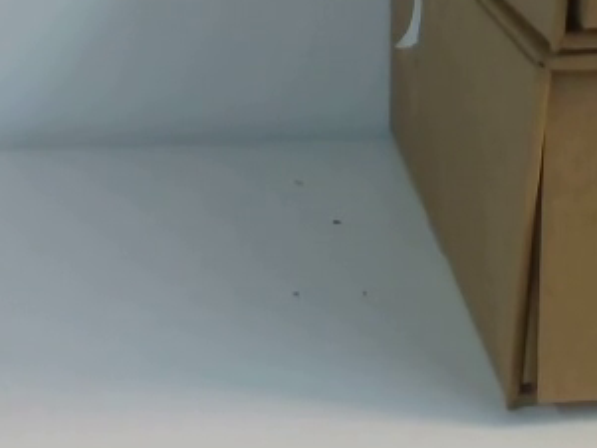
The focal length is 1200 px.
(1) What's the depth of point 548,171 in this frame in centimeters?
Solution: 43.1 centimetres
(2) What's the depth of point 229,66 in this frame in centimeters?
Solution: 74.3 centimetres
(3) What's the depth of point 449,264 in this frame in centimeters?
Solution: 59.4 centimetres
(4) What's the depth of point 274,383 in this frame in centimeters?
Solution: 50.5 centimetres
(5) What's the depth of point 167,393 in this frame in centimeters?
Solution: 50.2 centimetres
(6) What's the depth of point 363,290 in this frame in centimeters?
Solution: 58.3 centimetres
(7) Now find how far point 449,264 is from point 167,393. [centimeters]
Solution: 16.5 centimetres
